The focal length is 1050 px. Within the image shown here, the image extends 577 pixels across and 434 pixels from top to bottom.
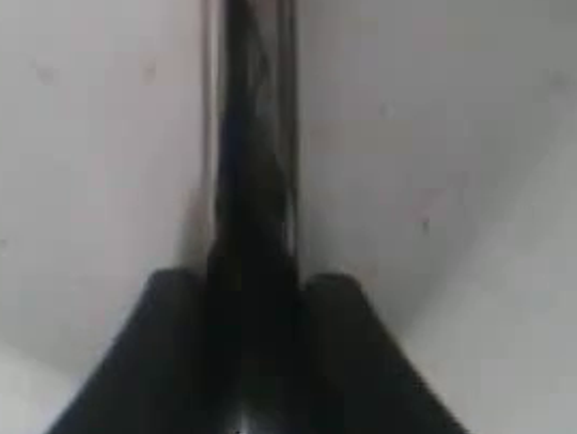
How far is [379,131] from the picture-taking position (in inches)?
4.57

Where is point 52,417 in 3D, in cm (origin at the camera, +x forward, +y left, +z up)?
(12.3, 2.7, -2.3)

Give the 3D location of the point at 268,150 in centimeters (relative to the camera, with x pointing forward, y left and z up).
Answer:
(11.4, 0.2, 0.7)

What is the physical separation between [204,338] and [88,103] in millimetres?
28

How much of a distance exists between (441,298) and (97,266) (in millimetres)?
39

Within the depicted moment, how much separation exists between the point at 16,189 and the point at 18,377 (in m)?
0.022

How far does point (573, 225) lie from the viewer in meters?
0.121

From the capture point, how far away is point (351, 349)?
99 millimetres

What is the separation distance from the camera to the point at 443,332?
0.124 m

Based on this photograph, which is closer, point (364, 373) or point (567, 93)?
point (364, 373)

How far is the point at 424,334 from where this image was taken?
0.406 feet

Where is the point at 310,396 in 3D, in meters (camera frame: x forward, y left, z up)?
(0.106, -0.002, -0.017)

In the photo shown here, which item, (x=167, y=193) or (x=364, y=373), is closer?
(x=364, y=373)

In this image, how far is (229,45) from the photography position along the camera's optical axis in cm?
11.1

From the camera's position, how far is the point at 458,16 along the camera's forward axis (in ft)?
0.370

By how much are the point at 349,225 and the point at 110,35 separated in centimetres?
3.4

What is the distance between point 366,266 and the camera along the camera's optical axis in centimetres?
12.1

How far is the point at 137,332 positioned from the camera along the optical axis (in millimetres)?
102

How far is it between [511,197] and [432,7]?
23mm
